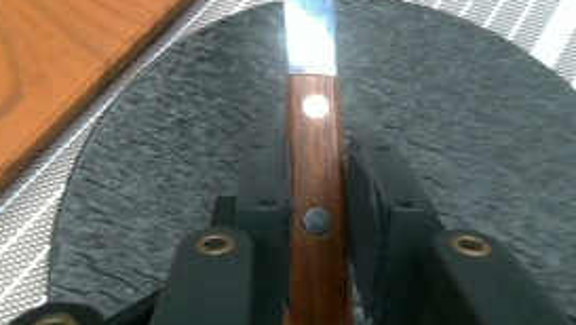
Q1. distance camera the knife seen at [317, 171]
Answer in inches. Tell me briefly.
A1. The depth of the knife seen at [317, 171] is 4.0 in.

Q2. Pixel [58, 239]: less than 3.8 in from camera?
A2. nope

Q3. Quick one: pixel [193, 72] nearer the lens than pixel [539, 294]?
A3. nope

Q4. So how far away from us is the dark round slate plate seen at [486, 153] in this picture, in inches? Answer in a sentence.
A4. The distance from the camera to the dark round slate plate seen at [486, 153] is 7.1 in.

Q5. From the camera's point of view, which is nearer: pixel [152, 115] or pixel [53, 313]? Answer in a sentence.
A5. Between pixel [152, 115] and pixel [53, 313], the lens is nearest to pixel [53, 313].

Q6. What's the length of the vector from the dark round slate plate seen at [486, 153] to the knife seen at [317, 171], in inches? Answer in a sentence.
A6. The Euclidean distance from the dark round slate plate seen at [486, 153] to the knife seen at [317, 171] measures 4.2 in.

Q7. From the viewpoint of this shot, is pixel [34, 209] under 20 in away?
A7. yep

